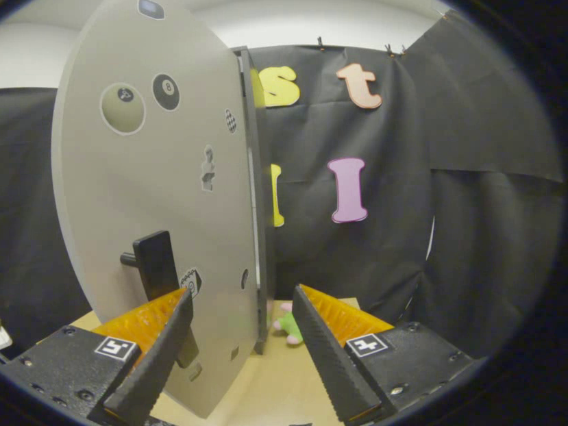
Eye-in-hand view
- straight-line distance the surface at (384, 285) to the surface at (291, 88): 1206 millimeters
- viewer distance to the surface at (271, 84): 885 millimeters
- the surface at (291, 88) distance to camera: 878 millimeters
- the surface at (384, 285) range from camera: 1024 millimeters
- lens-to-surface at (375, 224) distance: 968 millimeters
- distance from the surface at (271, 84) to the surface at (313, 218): 751 millimeters
